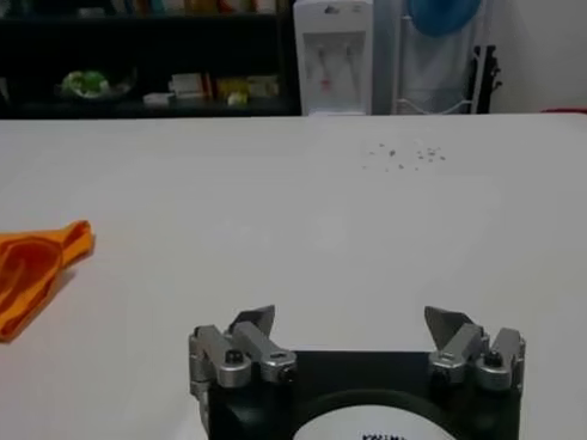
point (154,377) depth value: 0.29 m
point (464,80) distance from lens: 1.78 m
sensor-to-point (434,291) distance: 0.33 m
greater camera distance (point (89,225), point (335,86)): Point (335,86)
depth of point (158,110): 1.88 m
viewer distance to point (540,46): 1.65 m
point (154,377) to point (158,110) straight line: 1.78 m
